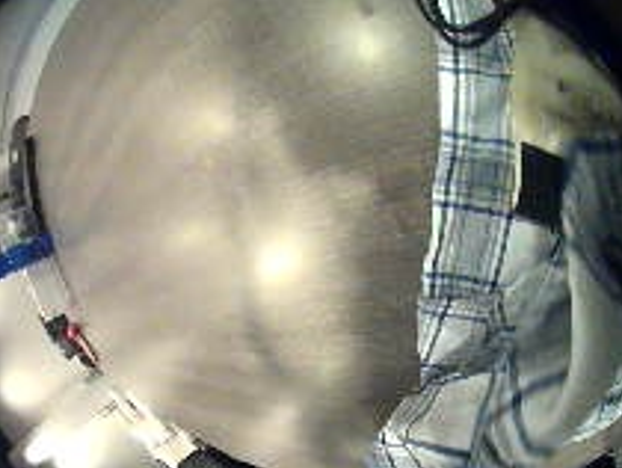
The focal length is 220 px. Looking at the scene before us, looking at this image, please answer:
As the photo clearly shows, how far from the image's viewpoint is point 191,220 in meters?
0.158

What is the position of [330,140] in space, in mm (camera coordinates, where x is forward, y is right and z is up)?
(113, 10, 48)

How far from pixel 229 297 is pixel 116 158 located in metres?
0.192

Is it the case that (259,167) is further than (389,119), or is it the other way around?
(259,167)

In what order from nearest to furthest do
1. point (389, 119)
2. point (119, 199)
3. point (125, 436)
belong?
point (389, 119), point (119, 199), point (125, 436)

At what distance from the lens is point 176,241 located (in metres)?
0.169

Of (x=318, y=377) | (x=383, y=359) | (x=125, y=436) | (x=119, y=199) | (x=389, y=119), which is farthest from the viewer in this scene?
(x=125, y=436)

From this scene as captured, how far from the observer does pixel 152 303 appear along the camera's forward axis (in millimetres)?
211

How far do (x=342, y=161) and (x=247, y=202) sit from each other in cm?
6.2

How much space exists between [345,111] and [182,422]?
1.909 ft

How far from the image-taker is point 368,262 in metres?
0.118

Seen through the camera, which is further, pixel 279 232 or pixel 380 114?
pixel 279 232

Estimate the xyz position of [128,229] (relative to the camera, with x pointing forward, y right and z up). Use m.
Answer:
(0.195, -0.192, 0.016)

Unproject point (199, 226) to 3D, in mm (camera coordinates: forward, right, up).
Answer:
(156, -82, 9)

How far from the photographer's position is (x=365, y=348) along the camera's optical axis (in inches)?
5.05

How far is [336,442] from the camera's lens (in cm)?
15.8

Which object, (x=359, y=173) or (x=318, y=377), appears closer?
(x=359, y=173)

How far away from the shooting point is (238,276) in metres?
0.153

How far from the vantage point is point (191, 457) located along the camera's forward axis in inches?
27.03

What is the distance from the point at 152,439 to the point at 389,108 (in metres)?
2.963

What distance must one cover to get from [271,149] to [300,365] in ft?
0.501

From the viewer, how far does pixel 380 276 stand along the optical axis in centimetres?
11.7

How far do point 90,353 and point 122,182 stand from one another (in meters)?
0.885
